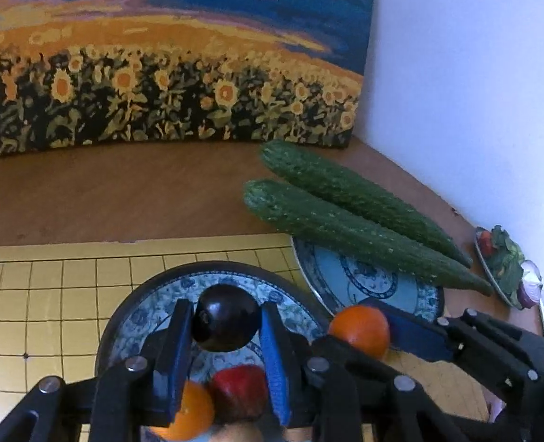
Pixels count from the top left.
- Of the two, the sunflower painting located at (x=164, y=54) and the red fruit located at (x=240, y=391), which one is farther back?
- The sunflower painting
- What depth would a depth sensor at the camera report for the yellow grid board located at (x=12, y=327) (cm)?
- 10.7 centimeters
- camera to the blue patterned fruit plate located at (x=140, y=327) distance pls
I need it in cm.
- 13.9 centimeters
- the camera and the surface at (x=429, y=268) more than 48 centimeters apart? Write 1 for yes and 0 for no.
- 0
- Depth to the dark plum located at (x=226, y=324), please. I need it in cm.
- 10.3 centimeters
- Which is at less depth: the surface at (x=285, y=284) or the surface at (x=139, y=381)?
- The surface at (x=139, y=381)
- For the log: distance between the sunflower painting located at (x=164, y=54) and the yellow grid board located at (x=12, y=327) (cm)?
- 26.3 centimeters
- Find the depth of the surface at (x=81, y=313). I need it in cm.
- 13.5 centimeters
